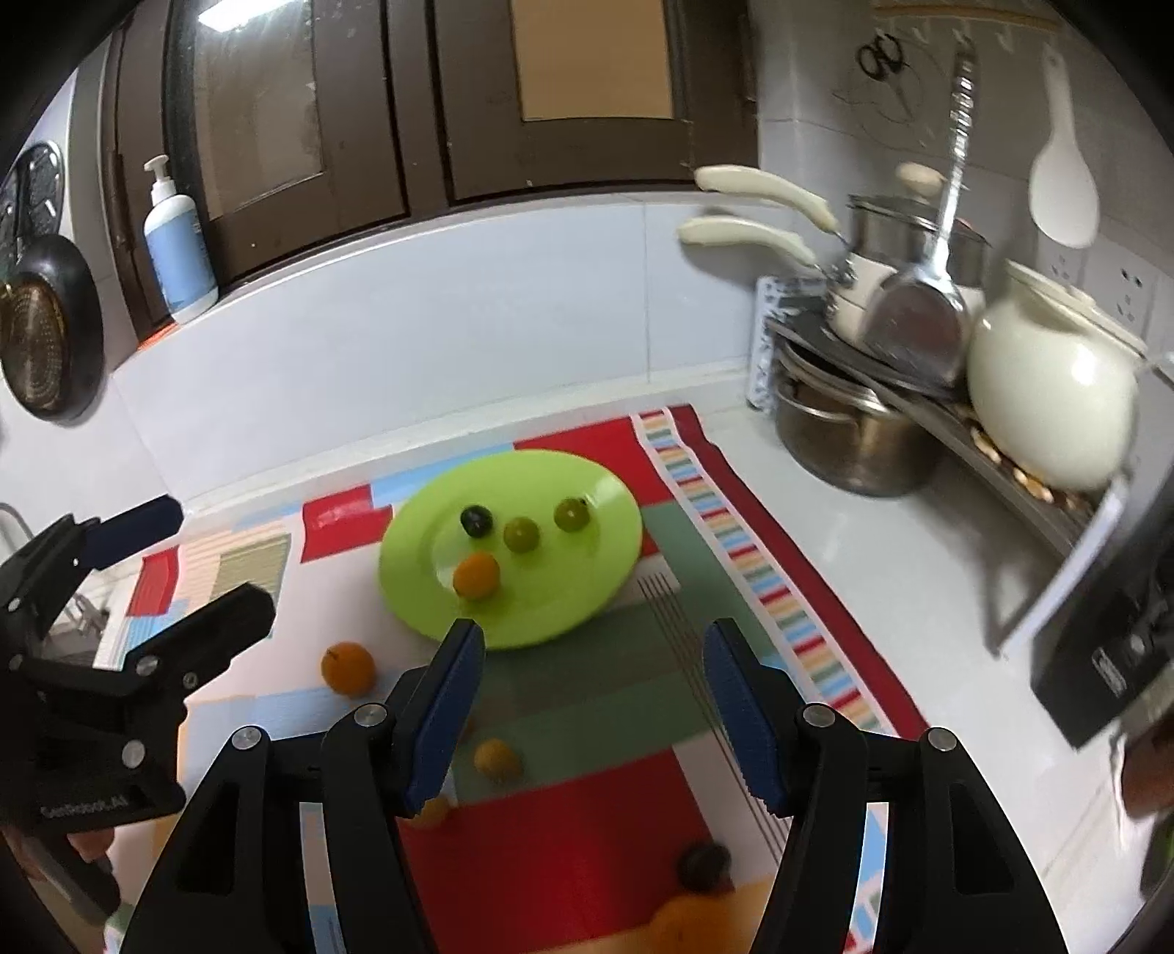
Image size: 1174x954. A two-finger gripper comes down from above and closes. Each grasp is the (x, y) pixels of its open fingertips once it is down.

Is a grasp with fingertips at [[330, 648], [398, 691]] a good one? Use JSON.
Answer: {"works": true}

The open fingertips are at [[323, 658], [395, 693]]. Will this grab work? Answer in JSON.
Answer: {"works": true}

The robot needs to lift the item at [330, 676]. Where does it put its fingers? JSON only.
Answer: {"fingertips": [[335, 721], [368, 633]]}

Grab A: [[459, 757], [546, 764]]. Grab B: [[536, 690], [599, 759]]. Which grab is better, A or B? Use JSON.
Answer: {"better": "A", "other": "misses"}

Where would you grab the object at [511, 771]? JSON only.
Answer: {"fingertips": [[473, 789], [527, 743]]}

